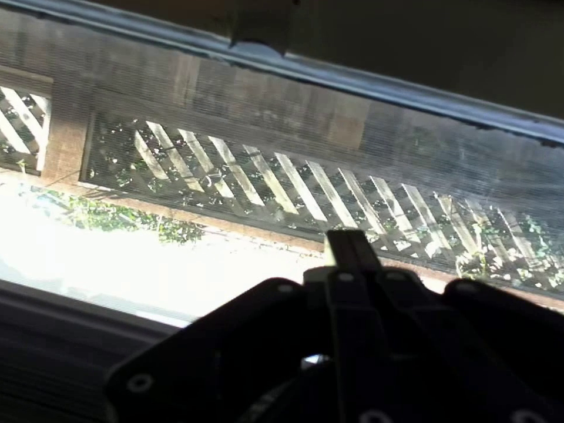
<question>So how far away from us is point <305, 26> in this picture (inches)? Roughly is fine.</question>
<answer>6</answer>
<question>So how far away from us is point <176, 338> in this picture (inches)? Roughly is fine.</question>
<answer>4</answer>
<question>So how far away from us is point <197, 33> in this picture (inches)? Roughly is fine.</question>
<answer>6</answer>
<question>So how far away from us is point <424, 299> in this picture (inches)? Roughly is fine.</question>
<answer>5</answer>
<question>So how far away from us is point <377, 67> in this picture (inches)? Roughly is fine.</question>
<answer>7</answer>
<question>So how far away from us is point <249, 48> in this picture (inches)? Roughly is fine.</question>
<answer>6</answer>
